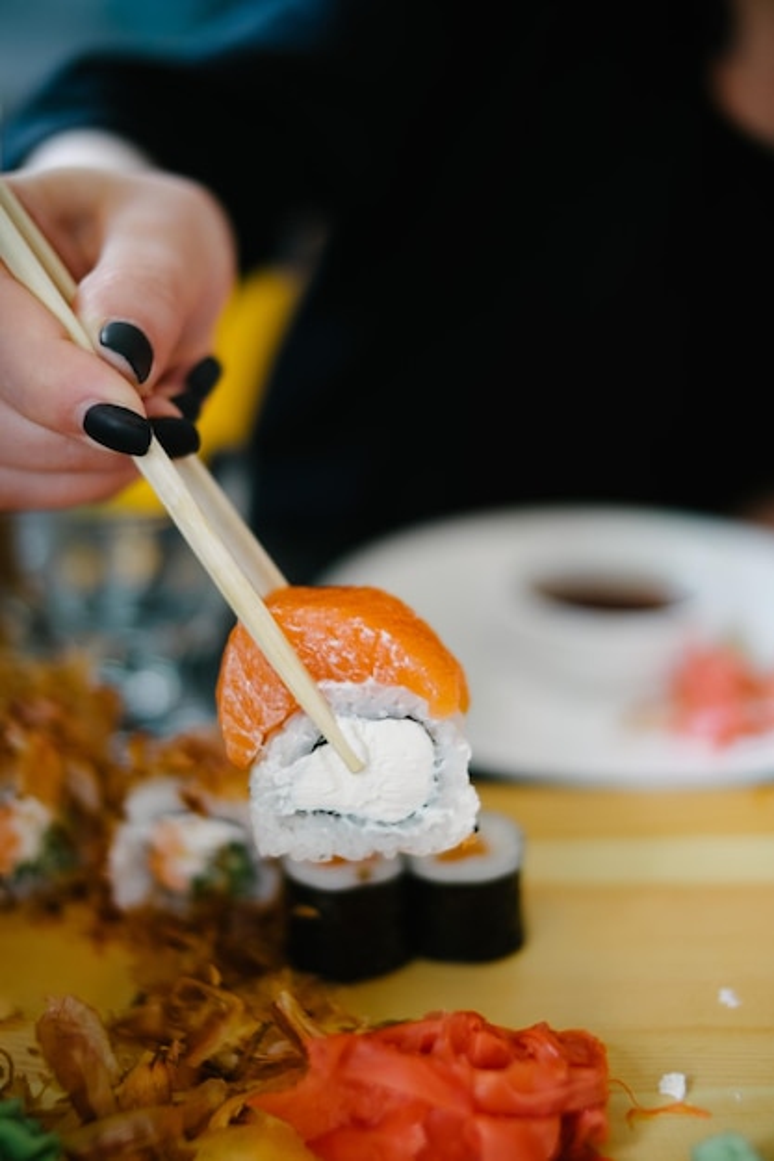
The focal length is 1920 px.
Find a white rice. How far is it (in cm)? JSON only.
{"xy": [357, 824], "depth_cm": 34.8}
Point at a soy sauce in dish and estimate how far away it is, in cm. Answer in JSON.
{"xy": [609, 594], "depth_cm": 57.2}
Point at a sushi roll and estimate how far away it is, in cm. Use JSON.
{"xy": [372, 716], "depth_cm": 34.8}
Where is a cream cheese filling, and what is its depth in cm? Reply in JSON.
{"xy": [377, 778], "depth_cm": 34.1}
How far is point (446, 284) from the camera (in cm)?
63.7
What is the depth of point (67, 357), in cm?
33.6
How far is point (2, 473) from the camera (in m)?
0.371
